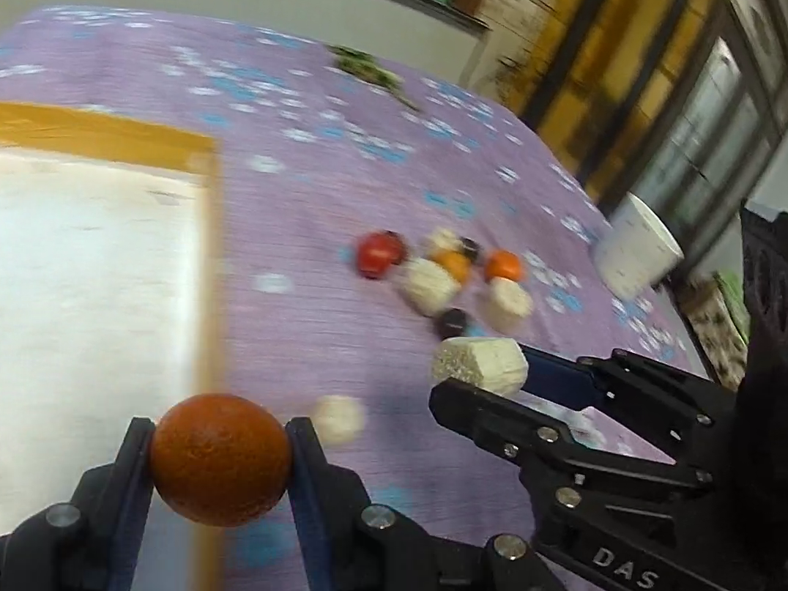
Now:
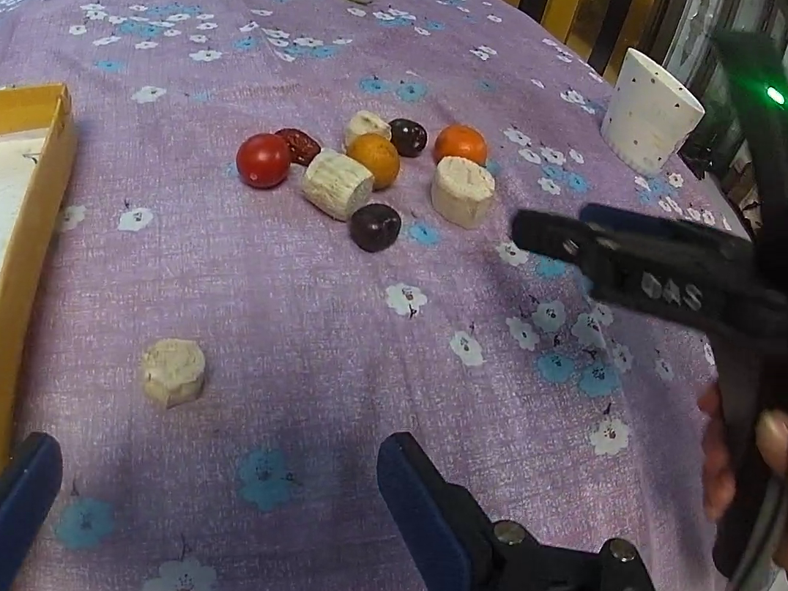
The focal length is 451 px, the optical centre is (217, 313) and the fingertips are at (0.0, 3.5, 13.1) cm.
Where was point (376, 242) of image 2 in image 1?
[451, 337]
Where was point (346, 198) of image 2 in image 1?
[438, 300]
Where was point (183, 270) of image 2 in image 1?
[319, 337]
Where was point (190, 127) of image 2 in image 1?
[303, 207]
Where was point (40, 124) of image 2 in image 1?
[170, 166]
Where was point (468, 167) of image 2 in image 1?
[513, 288]
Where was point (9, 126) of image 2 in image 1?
[139, 158]
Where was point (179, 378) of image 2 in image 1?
[345, 427]
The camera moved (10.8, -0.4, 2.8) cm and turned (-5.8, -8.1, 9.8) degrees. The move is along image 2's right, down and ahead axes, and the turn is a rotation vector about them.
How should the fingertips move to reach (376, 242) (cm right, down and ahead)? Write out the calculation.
Same point in image 1: (451, 337)
Lens distortion: too large to triangulate
Depth by eye ≈ 20.8 cm
Right of the camera ≈ 7.7 cm
Down from the camera ≈ -3.5 cm
From the fingertips = (right, down, depth) − fingertips = (7.7, -3.5, 20.8) − (0.0, 3.5, 13.1) = (7.7, -7.0, 7.7) cm
Is that point where the fingertips would close? no
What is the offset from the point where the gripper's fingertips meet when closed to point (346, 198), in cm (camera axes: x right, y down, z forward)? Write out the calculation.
Same point in image 1: (438, 300)
Lens distortion: too large to triangulate
Depth by eye ≈ 20.8 cm
Right of the camera ≈ 6.3 cm
Down from the camera ≈ -5.6 cm
From the fingertips = (right, down, depth) − fingertips = (6.3, -5.6, 20.8) − (0.0, 3.5, 13.1) = (6.3, -9.1, 7.7) cm
Is that point where the fingertips would close? no
